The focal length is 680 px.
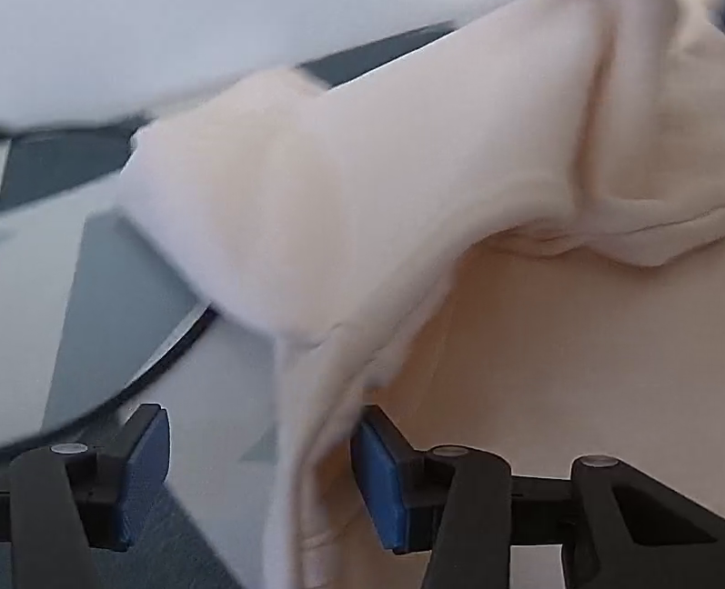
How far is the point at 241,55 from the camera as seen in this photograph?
386 millimetres

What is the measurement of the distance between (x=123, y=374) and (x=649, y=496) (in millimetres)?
175

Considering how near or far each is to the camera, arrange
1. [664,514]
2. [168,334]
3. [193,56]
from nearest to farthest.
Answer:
[664,514], [168,334], [193,56]

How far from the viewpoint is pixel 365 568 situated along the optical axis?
0.140 meters

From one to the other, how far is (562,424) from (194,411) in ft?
0.349

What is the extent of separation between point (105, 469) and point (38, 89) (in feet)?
1.083

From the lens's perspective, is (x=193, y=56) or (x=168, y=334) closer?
(x=168, y=334)

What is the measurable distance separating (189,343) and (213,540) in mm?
76

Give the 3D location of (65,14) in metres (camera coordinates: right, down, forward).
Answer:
(-0.165, -0.160, 0.336)

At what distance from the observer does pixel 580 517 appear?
0.289ft

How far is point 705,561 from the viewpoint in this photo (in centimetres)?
6.9

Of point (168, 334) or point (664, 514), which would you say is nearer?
point (664, 514)

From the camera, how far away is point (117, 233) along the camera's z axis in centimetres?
28.3

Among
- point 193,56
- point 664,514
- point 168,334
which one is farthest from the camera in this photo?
point 193,56

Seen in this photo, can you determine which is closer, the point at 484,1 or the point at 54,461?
the point at 54,461

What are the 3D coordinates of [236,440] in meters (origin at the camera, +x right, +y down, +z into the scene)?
(-0.035, 0.042, 0.188)

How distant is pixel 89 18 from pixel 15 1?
1.80 inches

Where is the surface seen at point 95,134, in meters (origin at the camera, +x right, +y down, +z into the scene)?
(-0.148, -0.090, 0.354)

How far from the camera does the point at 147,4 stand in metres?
0.350

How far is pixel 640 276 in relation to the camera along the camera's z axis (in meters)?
0.193

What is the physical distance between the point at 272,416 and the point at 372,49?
274 millimetres

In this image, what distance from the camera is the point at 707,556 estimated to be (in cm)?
6.9

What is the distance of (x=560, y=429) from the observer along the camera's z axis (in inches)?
6.54
